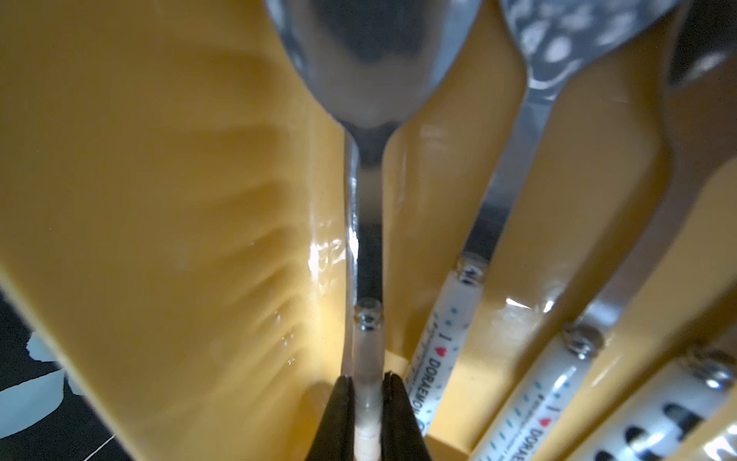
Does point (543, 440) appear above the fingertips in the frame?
No.

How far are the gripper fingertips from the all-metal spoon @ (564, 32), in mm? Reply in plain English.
The separation between the fingertips and the all-metal spoon @ (564, 32) measures 104 mm.

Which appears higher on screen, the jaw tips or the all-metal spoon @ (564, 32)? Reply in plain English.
The all-metal spoon @ (564, 32) is higher in the frame.

